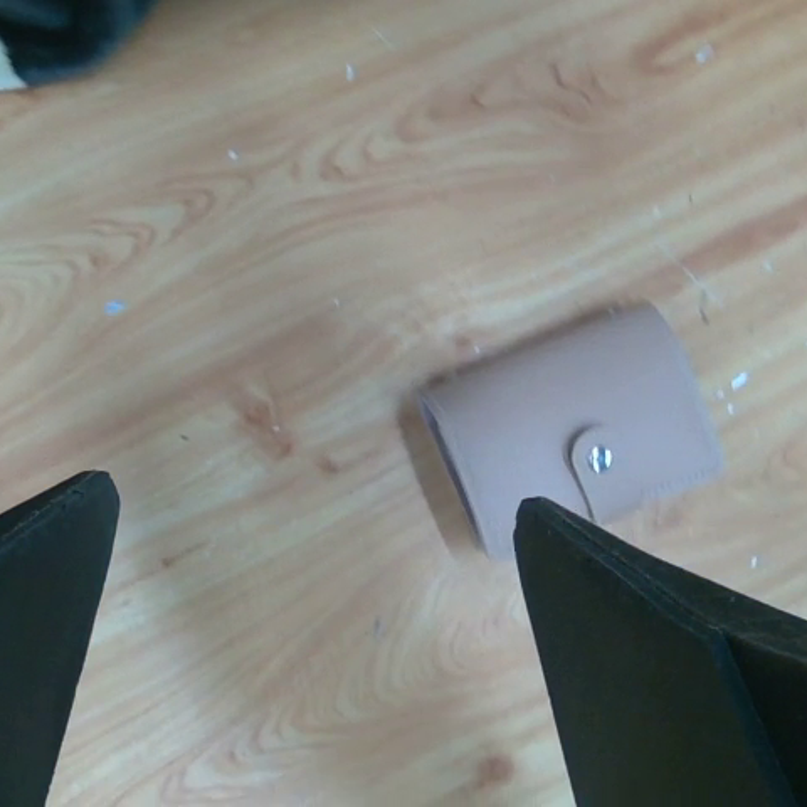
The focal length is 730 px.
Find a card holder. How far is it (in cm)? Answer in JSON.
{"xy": [572, 424], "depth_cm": 28.4}
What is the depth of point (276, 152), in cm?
31.2
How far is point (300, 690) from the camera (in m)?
0.292
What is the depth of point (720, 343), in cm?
31.8
